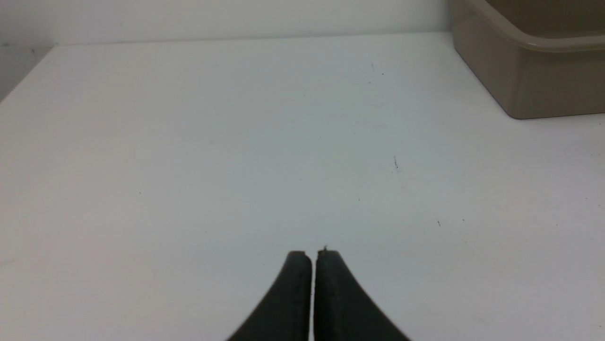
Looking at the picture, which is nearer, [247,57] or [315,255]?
[315,255]

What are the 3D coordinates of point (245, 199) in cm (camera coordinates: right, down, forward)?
(-4.7, 1.9, 33.9)

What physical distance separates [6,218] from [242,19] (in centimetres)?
36.0

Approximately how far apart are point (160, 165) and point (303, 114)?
145 millimetres

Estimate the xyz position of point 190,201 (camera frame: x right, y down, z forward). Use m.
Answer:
(-0.090, 0.021, 0.338)

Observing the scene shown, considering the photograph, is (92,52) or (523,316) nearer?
(523,316)

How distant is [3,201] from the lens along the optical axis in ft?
1.130

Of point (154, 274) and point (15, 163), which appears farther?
point (15, 163)

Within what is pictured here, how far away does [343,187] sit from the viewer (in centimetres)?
34.3

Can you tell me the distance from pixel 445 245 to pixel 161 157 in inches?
9.83

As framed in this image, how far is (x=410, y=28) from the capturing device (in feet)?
1.854

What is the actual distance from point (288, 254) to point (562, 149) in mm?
257

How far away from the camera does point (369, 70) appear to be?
493 mm

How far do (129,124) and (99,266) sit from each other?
176 millimetres

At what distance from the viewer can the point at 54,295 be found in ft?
0.908

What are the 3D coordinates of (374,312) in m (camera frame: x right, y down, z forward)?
(0.014, 0.027, 0.084)

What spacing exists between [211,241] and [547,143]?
0.293 meters

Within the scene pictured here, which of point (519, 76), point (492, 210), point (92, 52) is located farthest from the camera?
point (92, 52)

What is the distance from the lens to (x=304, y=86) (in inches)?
18.54

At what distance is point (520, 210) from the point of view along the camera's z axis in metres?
0.313

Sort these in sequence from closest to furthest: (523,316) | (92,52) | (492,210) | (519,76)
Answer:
(523,316), (492,210), (519,76), (92,52)

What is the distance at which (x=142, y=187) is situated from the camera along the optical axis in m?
0.354

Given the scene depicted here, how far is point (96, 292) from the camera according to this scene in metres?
0.277
